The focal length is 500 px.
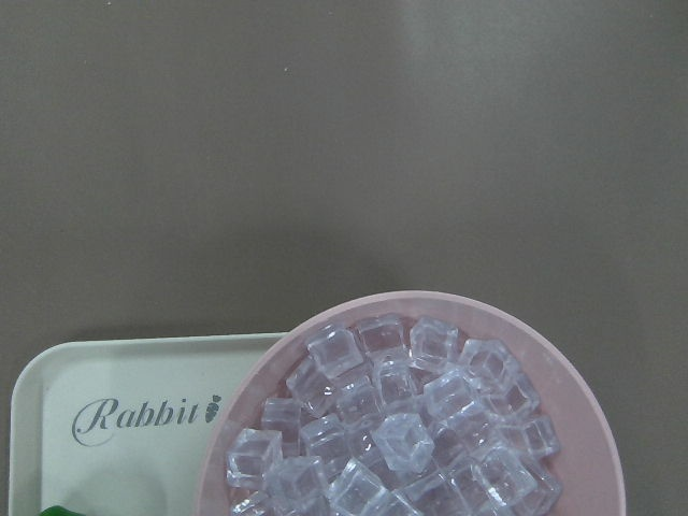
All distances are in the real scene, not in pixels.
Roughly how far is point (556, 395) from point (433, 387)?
6.3 cm

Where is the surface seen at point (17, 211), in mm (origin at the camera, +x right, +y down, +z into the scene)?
(-204, -31, 312)

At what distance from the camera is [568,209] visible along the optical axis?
357 millimetres

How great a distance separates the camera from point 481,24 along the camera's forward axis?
365 millimetres

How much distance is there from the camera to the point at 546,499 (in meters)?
0.268

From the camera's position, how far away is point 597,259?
0.356 metres

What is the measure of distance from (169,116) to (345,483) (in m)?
0.251

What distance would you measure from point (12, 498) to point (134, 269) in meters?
0.146

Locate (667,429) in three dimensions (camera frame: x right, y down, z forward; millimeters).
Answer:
(226, 118, 348)

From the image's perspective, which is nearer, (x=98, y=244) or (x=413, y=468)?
(x=413, y=468)

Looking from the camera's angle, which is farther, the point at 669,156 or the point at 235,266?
the point at 669,156

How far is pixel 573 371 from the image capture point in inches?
9.36

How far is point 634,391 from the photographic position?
0.348 meters

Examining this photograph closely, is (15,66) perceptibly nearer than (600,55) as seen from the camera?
Yes

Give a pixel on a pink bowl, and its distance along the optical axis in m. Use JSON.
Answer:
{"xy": [587, 413], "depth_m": 0.243}

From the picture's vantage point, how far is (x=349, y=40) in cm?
35.1

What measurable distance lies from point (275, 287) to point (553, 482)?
0.196 m

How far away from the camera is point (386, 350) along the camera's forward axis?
0.897ft
